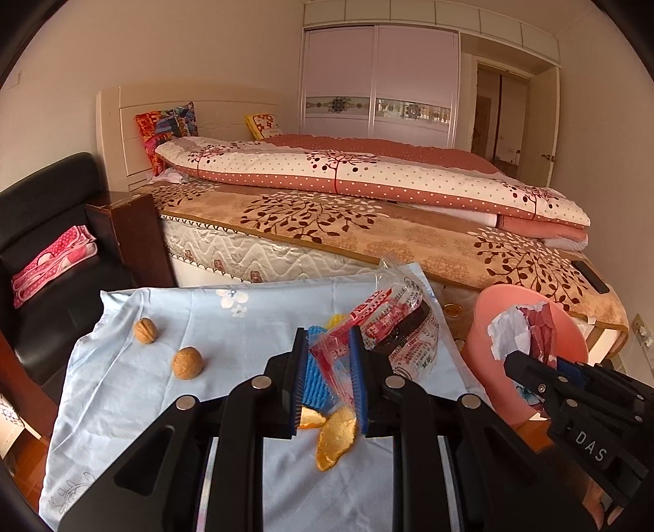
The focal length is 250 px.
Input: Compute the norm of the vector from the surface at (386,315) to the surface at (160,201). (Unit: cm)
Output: 100 centimetres.
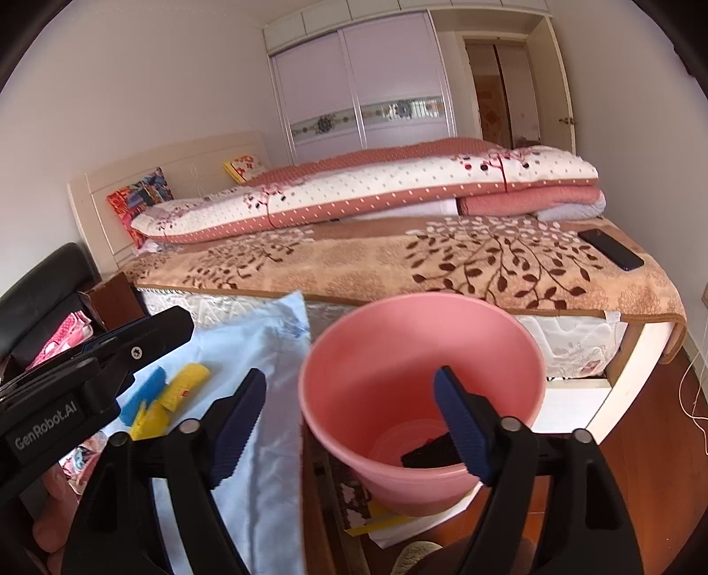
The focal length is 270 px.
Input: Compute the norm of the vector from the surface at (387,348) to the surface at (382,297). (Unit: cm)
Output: 11 centimetres.
